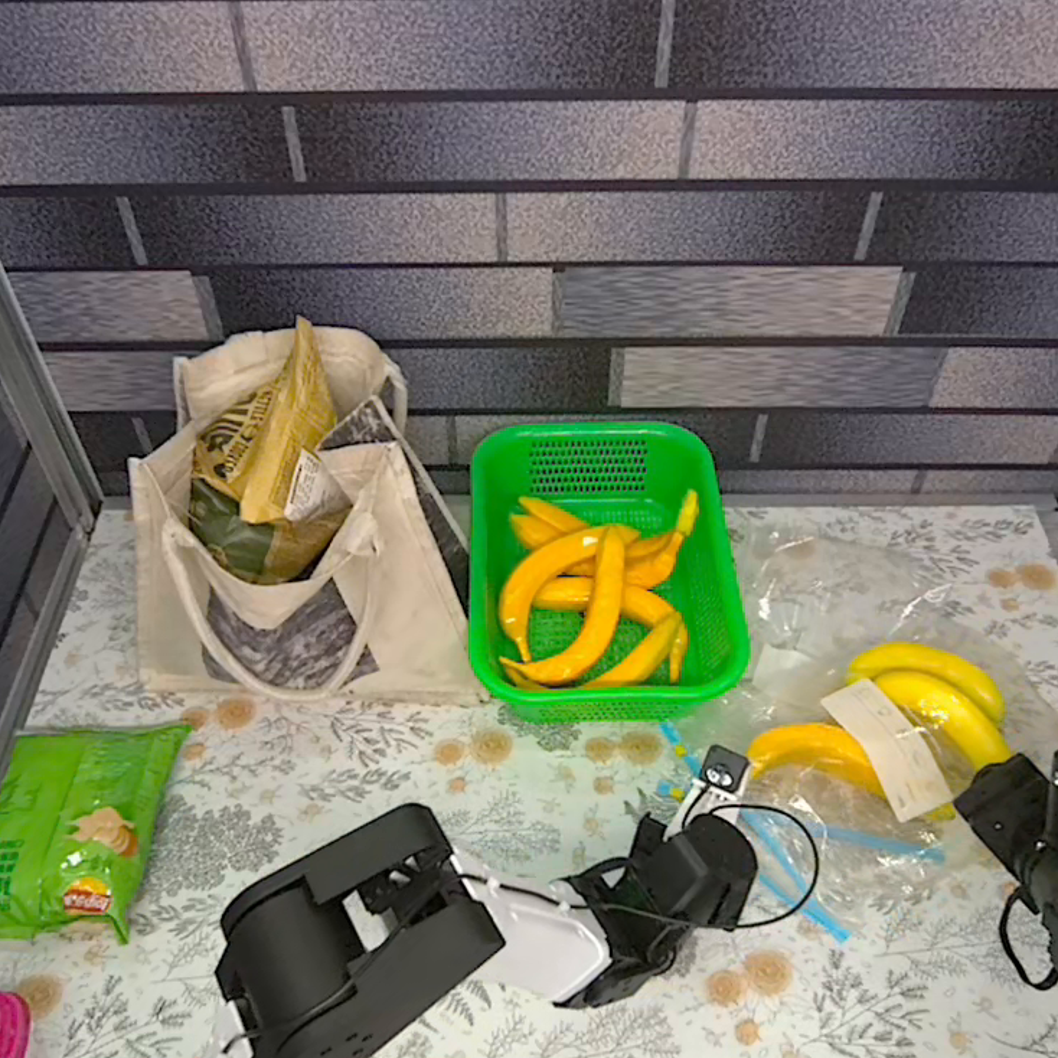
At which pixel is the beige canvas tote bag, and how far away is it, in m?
(376, 610), 0.920 m
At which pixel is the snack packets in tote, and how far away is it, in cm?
(250, 446), 94.9 cm
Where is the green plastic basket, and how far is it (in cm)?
(621, 476), 121.5 cm
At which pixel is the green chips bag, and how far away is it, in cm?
(69, 823), 90.5 cm
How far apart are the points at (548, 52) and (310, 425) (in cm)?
38.2
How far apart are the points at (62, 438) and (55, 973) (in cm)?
58.9
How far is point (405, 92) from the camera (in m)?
0.906
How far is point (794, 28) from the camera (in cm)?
87.6
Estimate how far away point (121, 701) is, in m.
1.064
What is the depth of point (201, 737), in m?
1.033
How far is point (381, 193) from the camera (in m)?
0.988
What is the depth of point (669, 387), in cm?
115.9
